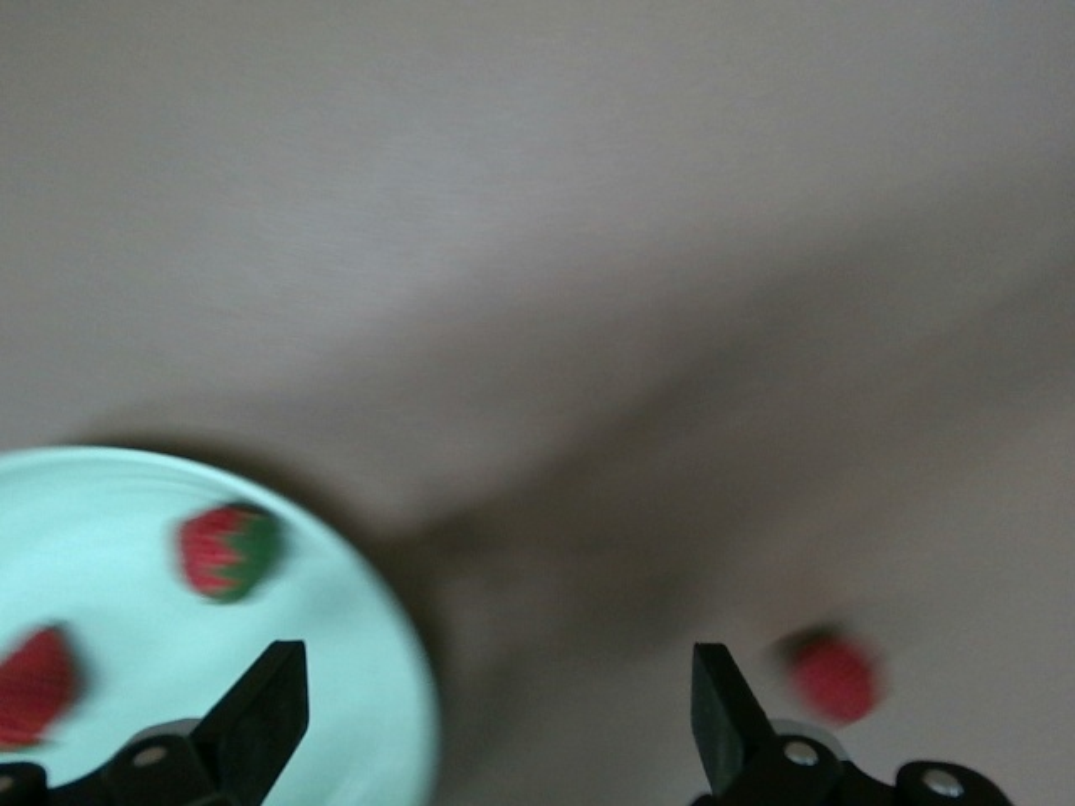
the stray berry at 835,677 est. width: 3.2 centimetres
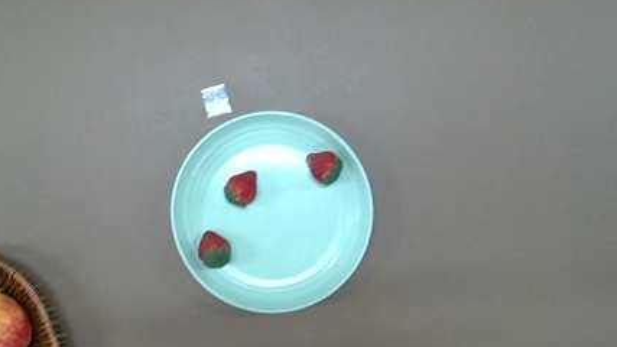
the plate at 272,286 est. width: 19.9 centimetres
